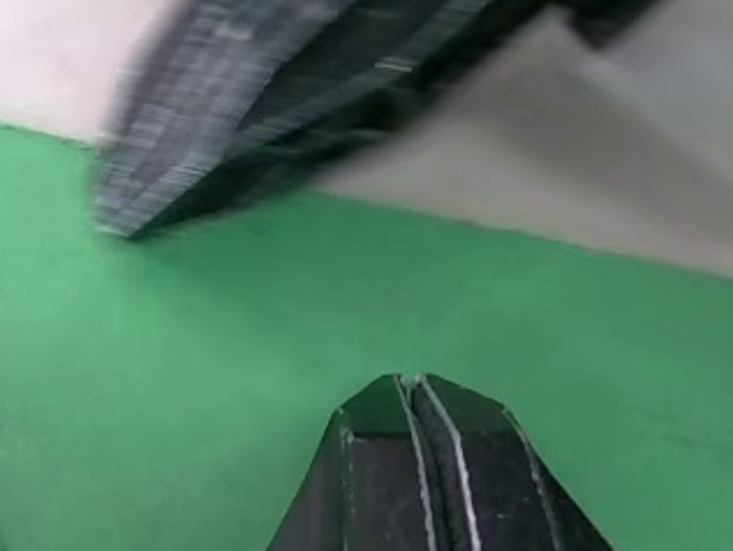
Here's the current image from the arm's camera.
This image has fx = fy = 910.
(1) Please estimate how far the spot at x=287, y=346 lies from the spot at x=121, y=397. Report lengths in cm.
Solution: 2.0 cm
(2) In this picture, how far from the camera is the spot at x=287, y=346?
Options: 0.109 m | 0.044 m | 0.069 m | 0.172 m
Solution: 0.109 m
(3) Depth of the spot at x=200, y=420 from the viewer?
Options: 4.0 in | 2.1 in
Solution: 4.0 in
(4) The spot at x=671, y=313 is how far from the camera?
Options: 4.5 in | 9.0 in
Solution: 4.5 in
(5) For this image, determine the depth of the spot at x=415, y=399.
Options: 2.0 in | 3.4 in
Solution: 3.4 in
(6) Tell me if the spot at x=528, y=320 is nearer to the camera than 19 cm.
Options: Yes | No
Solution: Yes
